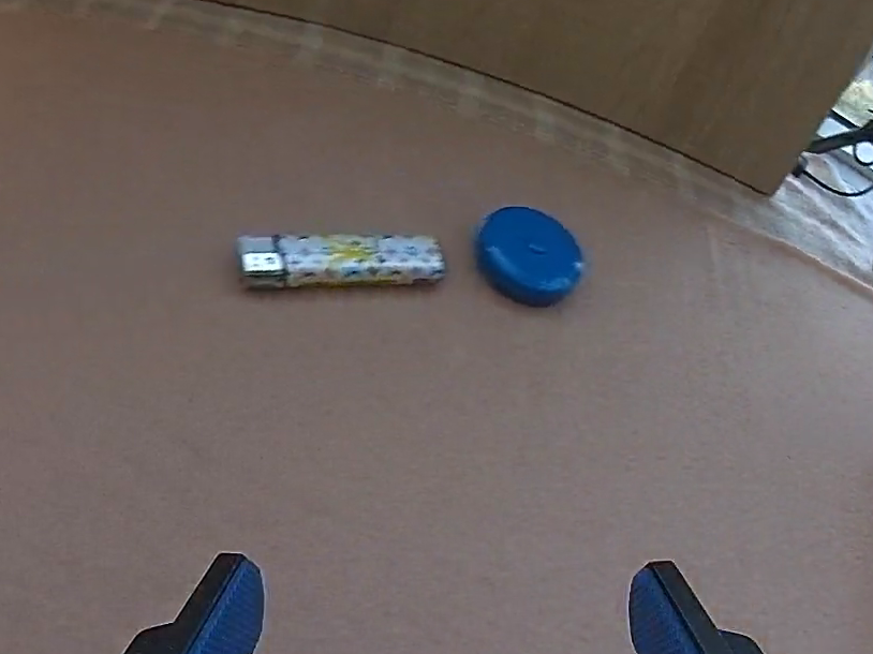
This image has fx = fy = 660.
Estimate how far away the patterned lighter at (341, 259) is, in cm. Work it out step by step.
Physical size ≈ 8.7 cm
Endpoints: (237, 261), (443, 258)
Size in the image = sqrt((443 - 237)^2 + (261 - 258)^2) = 206 px
Depth = focal length * physical size / size in the image = 660 * 8.7 / 206 = 27.9 cm
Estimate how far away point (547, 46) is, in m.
0.37
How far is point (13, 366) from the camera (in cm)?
20.9
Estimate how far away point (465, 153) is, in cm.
34.1
